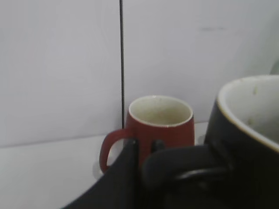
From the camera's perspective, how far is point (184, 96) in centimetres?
36.6

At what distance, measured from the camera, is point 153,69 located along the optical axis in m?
0.331

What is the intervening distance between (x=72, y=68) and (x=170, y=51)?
14.5 centimetres

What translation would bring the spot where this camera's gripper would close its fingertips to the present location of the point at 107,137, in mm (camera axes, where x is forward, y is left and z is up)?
(121, 39, -14)

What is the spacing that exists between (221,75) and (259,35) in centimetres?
8.6

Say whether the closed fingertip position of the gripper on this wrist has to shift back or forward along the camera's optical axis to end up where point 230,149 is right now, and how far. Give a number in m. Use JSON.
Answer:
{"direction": "back", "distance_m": 0.050}

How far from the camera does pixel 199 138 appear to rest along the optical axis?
1.158 ft

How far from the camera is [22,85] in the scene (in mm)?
295

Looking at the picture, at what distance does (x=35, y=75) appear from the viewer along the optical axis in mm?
293

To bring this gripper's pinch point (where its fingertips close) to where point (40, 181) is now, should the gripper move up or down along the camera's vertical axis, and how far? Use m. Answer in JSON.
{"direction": "down", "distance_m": 0.072}

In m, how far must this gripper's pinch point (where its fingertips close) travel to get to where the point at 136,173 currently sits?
0.037

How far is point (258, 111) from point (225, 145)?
0.061 m

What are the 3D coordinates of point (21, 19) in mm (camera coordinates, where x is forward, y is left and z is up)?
(263, 143, 95)

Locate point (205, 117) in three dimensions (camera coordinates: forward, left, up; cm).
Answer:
(39.6, -12.2, -3.8)

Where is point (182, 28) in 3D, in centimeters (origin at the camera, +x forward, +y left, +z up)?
(31.6, -6.3, 10.0)

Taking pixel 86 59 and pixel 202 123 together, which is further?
pixel 202 123

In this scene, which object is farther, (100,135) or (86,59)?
(100,135)

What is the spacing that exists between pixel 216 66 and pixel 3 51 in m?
0.312

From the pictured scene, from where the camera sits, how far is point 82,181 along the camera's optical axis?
26.5 centimetres

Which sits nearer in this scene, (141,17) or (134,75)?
(141,17)

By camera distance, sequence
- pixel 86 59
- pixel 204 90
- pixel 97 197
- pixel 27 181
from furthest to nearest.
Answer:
pixel 204 90, pixel 86 59, pixel 27 181, pixel 97 197

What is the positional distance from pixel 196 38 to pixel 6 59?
0.868 ft

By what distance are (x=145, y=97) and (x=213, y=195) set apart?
0.230 metres

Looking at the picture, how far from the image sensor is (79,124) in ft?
1.117

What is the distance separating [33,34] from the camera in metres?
0.273

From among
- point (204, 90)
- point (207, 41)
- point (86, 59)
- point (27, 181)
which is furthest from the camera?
point (204, 90)

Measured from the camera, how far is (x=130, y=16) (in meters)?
0.292
